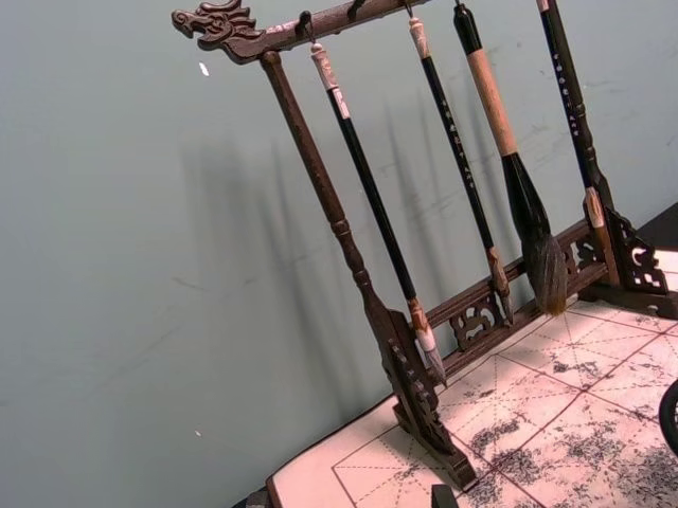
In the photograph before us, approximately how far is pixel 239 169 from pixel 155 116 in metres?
0.076

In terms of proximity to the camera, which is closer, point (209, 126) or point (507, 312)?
point (507, 312)

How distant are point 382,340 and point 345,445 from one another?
0.315 ft

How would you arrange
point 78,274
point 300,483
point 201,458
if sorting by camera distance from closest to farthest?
point 300,483 < point 78,274 < point 201,458

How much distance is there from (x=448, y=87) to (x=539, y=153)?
0.132m

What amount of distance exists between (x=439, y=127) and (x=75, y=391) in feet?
1.302

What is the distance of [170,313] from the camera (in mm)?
353

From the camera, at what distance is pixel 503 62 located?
1.395ft

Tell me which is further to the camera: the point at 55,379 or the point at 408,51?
the point at 408,51

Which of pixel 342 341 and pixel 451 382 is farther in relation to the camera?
pixel 342 341

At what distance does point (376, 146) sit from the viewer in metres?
0.395

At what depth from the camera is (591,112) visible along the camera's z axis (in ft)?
1.547

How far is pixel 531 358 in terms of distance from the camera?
0.300 meters

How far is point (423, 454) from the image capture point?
278mm

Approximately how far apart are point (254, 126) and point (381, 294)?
19.6 cm

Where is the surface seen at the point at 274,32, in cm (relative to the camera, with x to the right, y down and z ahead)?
(-3.8, -12.6, 24.2)

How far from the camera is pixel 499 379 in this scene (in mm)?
293

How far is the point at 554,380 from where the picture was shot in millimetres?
279

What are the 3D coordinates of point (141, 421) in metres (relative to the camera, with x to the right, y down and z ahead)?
(-0.172, 0.150, 0.357)

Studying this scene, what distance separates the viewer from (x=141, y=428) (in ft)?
1.175

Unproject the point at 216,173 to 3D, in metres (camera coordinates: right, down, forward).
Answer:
(-0.104, -0.063, 0.350)

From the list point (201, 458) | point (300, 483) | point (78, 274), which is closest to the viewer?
point (300, 483)

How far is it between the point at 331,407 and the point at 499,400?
18.5 centimetres
